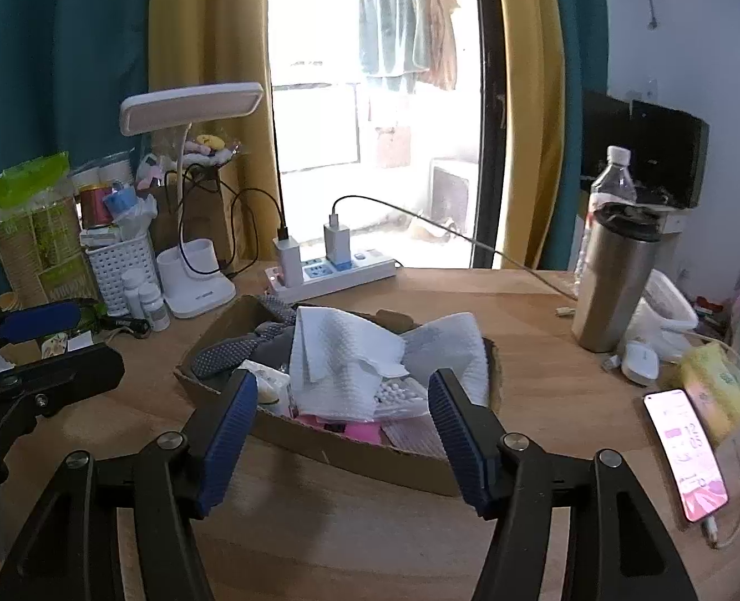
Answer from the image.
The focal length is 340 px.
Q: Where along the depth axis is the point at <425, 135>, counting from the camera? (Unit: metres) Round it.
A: 1.6 metres.
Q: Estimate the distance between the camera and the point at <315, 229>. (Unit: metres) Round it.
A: 2.1 metres.
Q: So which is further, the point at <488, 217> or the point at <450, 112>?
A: The point at <450, 112>.
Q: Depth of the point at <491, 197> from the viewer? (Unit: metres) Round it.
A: 1.2 metres.
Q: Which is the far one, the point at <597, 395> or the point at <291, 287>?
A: The point at <291, 287>.
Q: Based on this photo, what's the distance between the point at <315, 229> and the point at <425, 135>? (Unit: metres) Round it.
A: 0.9 metres.
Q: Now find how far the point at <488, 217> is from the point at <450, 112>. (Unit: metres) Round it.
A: 0.7 metres.
